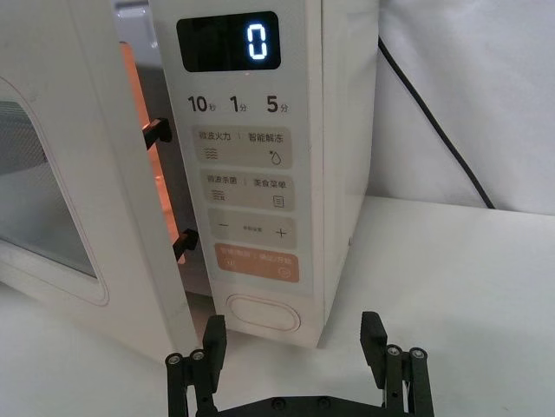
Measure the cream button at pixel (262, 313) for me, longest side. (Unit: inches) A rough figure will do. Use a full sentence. In real life, the cream button at pixel (262, 313) is about 2 in long.
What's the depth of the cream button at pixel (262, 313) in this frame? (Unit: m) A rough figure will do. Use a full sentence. Measured from the camera, the cream button at pixel (262, 313) is 0.25 m away.
